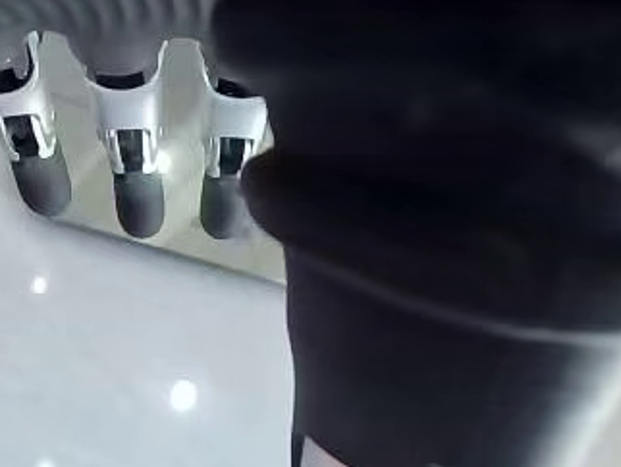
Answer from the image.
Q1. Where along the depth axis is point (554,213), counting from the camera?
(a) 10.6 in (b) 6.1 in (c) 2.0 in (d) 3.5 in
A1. (c) 2.0 in

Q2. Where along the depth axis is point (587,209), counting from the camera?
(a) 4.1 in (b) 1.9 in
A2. (b) 1.9 in

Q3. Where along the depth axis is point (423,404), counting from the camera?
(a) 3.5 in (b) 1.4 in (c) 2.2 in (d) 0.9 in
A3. (c) 2.2 in

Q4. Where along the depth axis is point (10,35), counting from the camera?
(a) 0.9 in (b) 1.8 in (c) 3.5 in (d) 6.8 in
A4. (c) 3.5 in

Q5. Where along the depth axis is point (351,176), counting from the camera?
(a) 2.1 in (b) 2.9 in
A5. (a) 2.1 in

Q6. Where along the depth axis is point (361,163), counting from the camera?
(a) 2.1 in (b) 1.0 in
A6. (a) 2.1 in

